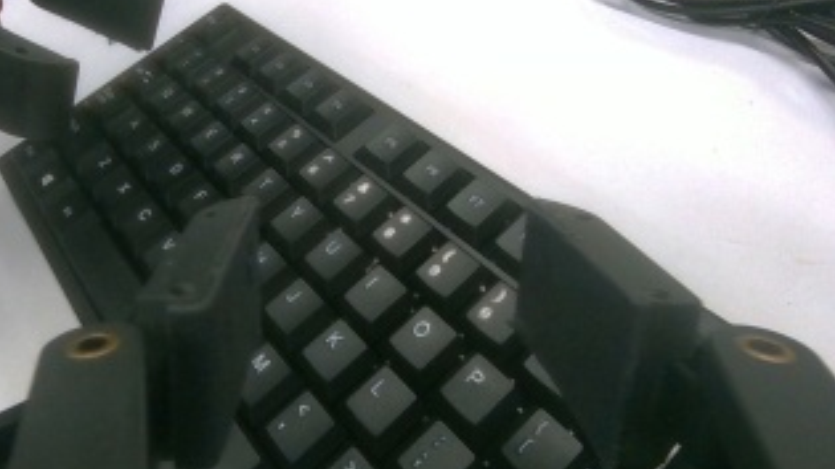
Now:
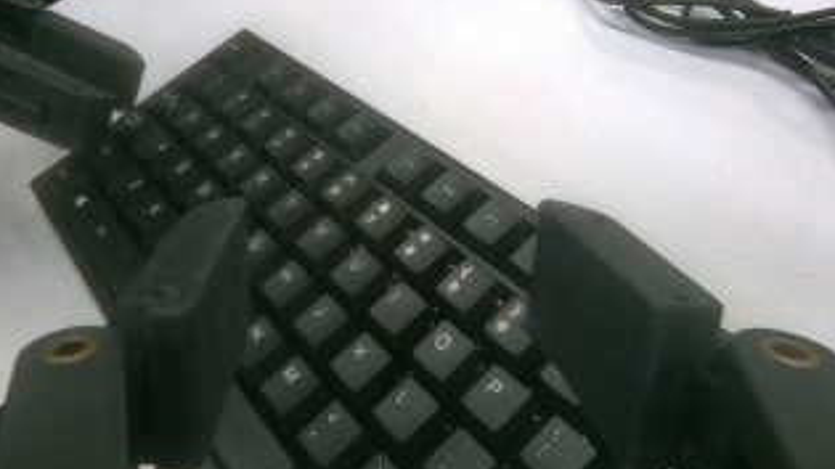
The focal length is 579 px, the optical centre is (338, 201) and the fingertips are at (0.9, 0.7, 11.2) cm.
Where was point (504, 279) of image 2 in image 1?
[489, 263]
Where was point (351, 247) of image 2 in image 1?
[327, 229]
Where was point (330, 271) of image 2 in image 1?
[304, 254]
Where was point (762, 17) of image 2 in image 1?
out of view
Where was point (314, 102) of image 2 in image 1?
[293, 77]
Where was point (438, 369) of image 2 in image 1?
[417, 358]
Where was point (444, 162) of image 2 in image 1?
[427, 141]
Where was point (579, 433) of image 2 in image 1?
[564, 426]
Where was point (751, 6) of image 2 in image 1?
out of view
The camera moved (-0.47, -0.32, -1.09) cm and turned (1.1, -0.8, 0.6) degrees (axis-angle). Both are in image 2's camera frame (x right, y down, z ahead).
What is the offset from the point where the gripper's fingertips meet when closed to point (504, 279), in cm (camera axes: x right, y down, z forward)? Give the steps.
In image 1: (489, 263)
Lens distortion: small
Corrected for the turn = (489, 263) rotated by (-1.1, 0.8, -0.6) degrees = (499, 273)
Disparity in y = 273 - 279 = -6 px, too small to triangulate
Depth by eye ≈ 17.2 cm
Right of the camera = (x - centre x) × depth / focal length = (504 - 338) × 17.2 / 579 = 4.9 cm
Down from the camera = (y - centre y) × depth / focal length = (279 - 201) × 17.2 / 579 = 2.3 cm
Offset = (right, down, depth) - fingertips = (4.9, 2.3, 17.2) - (0.9, 0.7, 11.2) = (4.0, 1.6, 6.0) cm
Between the fingers? no
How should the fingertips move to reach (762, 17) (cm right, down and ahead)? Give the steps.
In image 1: out of view, so can't triangulate
Depth by eye ≈ 22.2 cm
Right of the camera ≈ 16.5 cm
Down from the camera ≈ -7.2 cm
Offset = (right, down, depth) - fingertips = (16.5, -7.2, 22.2) - (0.9, 0.7, 11.2) = (15.6, -7.9, 11.0) cm
Between the fingers? no
